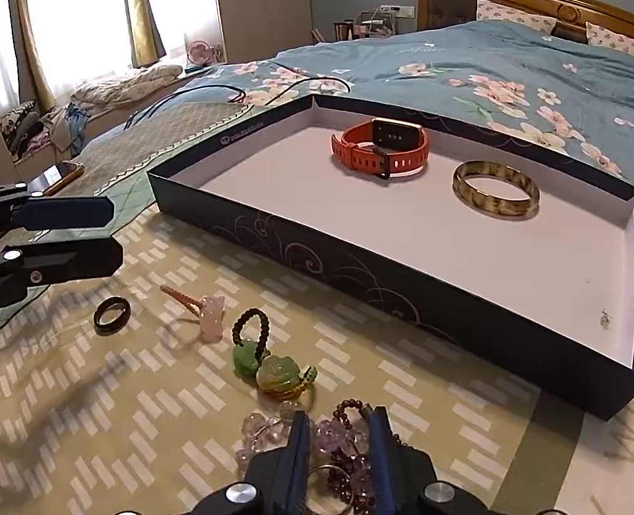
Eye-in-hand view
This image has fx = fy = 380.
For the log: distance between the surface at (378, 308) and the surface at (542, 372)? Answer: My estimate is 7.7 centimeters.
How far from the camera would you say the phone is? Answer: About 35.4 centimeters.
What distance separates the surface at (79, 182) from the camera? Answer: Estimated at 33.4 centimeters.
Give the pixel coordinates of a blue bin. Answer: This photo doesn't show any blue bin.
